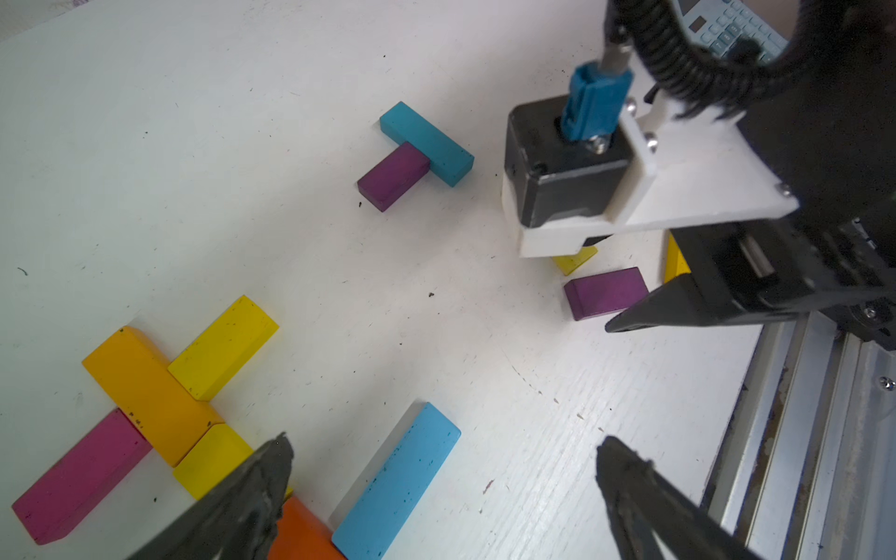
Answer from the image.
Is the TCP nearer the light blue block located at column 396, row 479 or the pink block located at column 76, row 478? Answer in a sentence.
For the light blue block located at column 396, row 479 versus the pink block located at column 76, row 478, the item nearer the tool tip is the light blue block.
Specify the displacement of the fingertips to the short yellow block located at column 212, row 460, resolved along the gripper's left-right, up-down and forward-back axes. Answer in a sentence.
My fingers reach the short yellow block located at column 212, row 460 once I move 13.5 cm to the left, 8.5 cm down and 5.6 cm forward.
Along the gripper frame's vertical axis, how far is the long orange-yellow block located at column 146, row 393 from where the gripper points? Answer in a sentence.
For the arm to point straight at the long orange-yellow block located at column 146, row 393, its up/down shift in the end effector's frame is 6.0 cm down.
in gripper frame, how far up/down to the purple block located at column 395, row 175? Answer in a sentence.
In the tool frame, the vertical correction needed to align with the purple block located at column 395, row 175 is 3.9 cm up.
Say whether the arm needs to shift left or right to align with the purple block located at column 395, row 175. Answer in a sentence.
Relative to the gripper, the purple block located at column 395, row 175 is on the left.
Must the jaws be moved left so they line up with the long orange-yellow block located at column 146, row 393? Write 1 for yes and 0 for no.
1
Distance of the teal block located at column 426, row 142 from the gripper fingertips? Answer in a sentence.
From the end effector fingertips to the teal block located at column 426, row 142 it is 24.5 cm.
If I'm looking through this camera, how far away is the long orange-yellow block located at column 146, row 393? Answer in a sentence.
Measured from the camera, the long orange-yellow block located at column 146, row 393 is 19.3 cm away.
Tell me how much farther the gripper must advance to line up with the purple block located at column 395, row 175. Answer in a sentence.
Moving straight along its axis, the tool tip reaches the level of the purple block located at column 395, row 175 after 21.0 cm.
